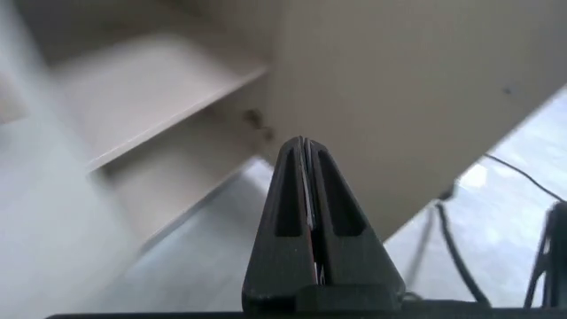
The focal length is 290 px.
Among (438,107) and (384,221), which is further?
(384,221)

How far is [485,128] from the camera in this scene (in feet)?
1.28

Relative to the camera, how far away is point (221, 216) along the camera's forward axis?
787 millimetres

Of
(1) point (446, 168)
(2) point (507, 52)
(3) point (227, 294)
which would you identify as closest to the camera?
(2) point (507, 52)

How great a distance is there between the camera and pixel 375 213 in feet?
2.08

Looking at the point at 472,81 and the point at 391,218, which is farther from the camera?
the point at 391,218

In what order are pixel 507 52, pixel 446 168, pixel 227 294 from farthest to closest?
pixel 227 294 → pixel 446 168 → pixel 507 52

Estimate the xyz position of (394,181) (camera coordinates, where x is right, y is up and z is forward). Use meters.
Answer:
(0.217, -0.038, 0.556)

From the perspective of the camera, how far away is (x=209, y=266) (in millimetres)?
715

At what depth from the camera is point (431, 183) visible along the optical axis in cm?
49.9

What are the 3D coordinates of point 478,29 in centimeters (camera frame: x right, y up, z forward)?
(23.6, 15.9, 34.2)

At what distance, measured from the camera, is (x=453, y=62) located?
38.0 centimetres

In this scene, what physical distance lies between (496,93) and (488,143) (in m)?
0.07

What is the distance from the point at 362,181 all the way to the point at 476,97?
0.925 ft

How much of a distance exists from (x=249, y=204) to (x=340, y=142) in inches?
13.96

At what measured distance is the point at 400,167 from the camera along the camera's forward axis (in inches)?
20.98

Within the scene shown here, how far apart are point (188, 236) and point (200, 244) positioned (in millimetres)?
38

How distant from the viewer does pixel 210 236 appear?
0.75m

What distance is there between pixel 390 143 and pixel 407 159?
0.138 ft

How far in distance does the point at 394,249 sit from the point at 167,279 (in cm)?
62.1

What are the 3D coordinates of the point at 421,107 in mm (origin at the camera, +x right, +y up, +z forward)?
(216, 84, 446)

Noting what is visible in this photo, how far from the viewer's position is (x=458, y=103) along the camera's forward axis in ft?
1.32
